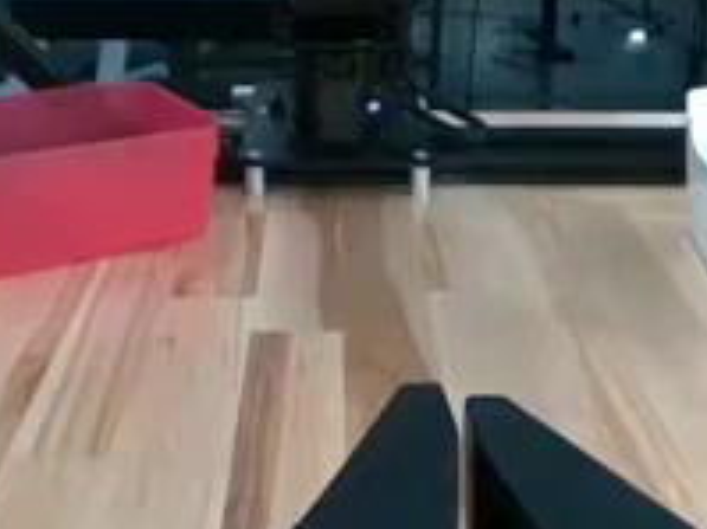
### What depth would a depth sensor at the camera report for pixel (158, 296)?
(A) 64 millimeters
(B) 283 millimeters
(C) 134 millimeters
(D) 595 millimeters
D

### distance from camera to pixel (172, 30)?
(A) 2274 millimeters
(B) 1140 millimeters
B

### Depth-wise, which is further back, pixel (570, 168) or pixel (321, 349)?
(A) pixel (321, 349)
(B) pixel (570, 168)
B

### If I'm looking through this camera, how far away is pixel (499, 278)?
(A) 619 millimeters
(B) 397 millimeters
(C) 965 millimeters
A

